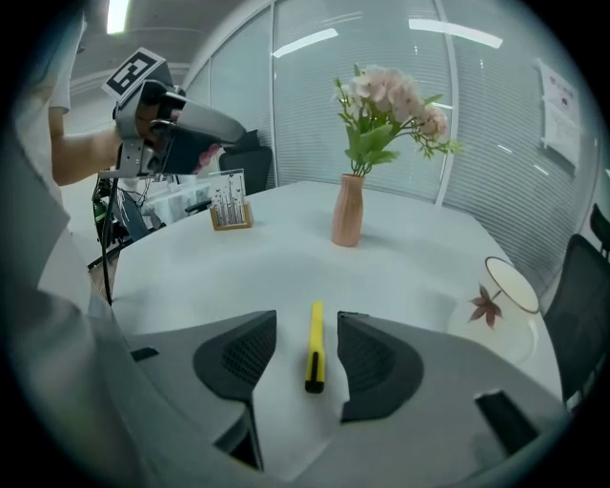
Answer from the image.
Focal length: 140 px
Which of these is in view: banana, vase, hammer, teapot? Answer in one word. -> Vase
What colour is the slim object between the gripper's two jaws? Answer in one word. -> Yellow
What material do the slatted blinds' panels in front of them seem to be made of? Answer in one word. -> Glass
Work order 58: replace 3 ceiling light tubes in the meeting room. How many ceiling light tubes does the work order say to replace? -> 3 light tubes
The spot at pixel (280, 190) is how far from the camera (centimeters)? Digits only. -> 70.6
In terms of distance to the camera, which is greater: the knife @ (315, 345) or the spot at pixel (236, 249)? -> spot at pixel (236, 249)
